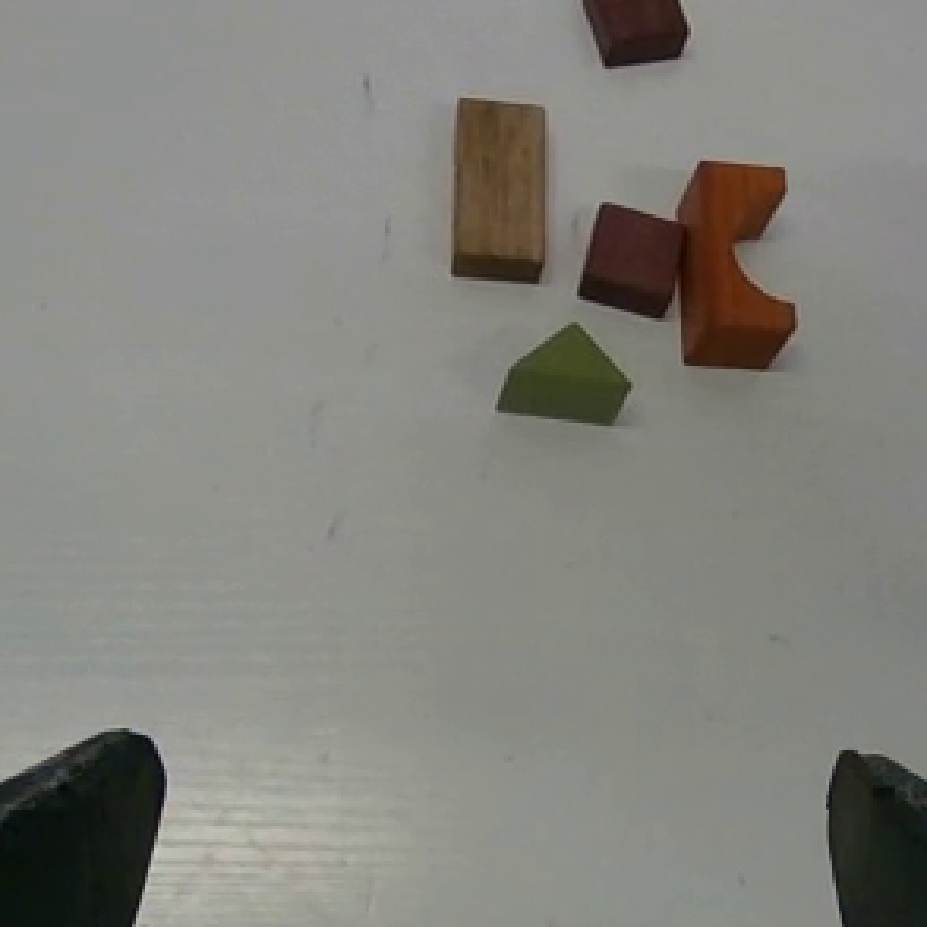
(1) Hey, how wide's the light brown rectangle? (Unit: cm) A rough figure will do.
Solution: 3
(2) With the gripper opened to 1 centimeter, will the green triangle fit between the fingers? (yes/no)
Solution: No.
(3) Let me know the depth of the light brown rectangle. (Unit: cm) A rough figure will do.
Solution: 41
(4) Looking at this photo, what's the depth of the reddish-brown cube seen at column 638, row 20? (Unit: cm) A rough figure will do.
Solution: 43
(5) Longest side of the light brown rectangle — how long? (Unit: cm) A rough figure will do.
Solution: 6
